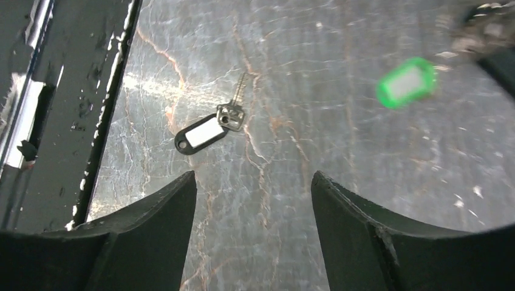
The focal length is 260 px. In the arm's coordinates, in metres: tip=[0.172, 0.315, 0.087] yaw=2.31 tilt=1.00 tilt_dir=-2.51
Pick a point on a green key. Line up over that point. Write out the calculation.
Green key: pixel (408, 84)
Going straight down, the gripper lands at: (238, 175)
Gap right in the picture ≈ 0.094 m
Gap up in the picture ≈ 0.055 m
Picture right, in the arm's axes = (cos(yaw), sin(yaw)) = (cos(2.31), sin(2.31)) = (-0.674, 0.739)
Picture up, in the arm's axes = (-sin(yaw), cos(yaw)) = (-0.739, -0.674)
Move = gap right × picture right + gap up × picture up = 0.094 × (-0.674, 0.739) + 0.055 × (-0.739, -0.674) = (-0.104, 0.032) m
Target = tip + move = (0.172, 0.315) + (-0.104, 0.032) = (0.068, 0.347) m
Length of the move = √((-0.104)² + 0.032²) = 0.109 m
Lined up before the move (within 0.02 m)? 0.109 ≥ 0.02, so no
